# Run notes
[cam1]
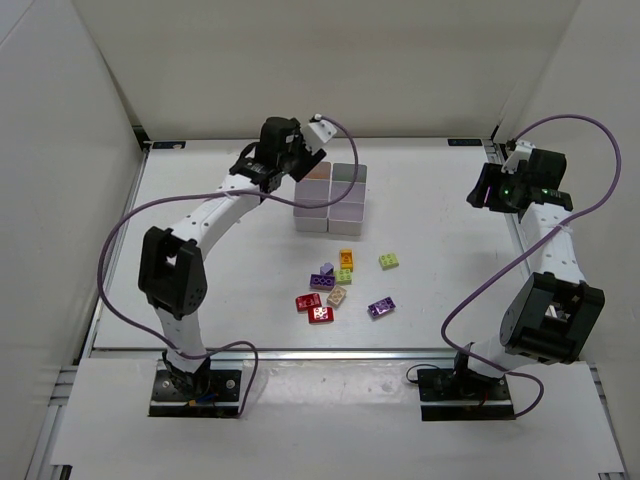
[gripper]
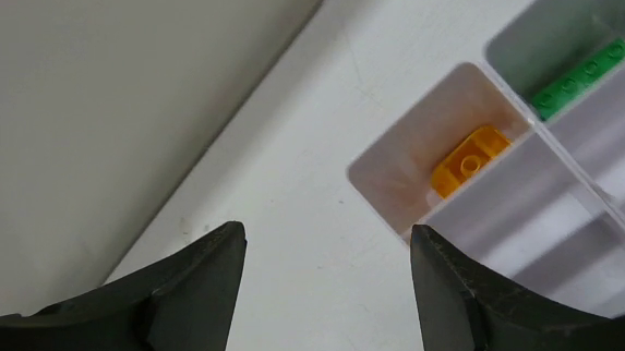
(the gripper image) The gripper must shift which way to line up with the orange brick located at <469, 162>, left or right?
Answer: Right.
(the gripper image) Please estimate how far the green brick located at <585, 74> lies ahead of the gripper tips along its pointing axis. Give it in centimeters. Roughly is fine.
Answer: 15 centimetres.
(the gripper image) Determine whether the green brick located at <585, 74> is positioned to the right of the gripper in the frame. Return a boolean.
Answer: True
